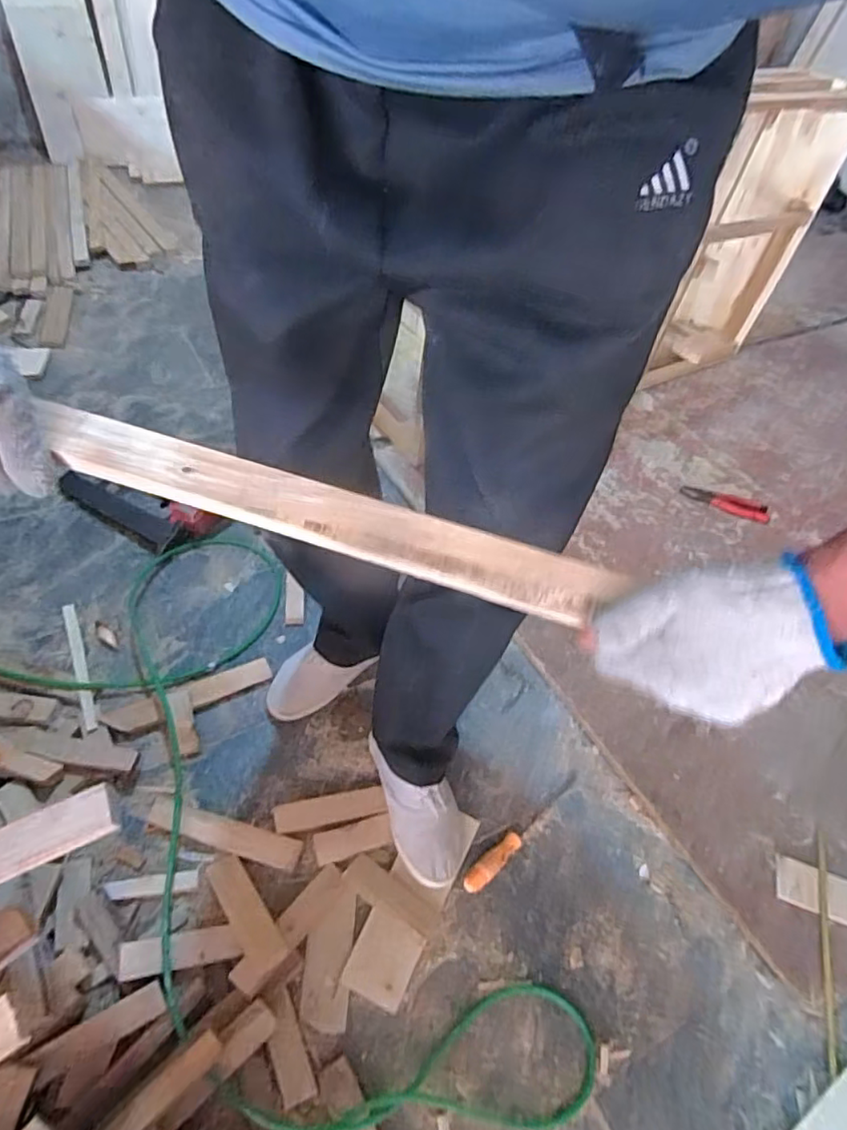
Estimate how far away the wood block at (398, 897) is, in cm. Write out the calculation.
Edges: (348, 867), (438, 929)
Actual span ~ 14.3 cm
Apparent span = sqrt((438 - 348)**2 + (929 - 867)**2) = 109 px
Focal length ~ 590 px
Depth = focal length * actual span / apparent span = 590 * 14.3 / 109 = 77.4 cm
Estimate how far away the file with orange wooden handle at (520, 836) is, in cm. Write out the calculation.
Edges: (573, 774), (465, 892)
Actual span ~ 23.2 cm
Apparent span = sqrt((573 - 465)**2 + (892 - 774)**2) = 160 px
Depth = focal length * actual span / apparent span = 590 * 23.2 / 160 = 85.5 cm
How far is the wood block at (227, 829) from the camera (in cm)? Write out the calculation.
Edges: (132, 805), (299, 859)
Actual span ~ 23.7 cm
Apparent span = sqrt((299 - 132)**2 + (859 - 805)**2) = 176 px
Depth = focal length * actual span / apparent span = 590 * 23.7 / 176 = 79.4 cm
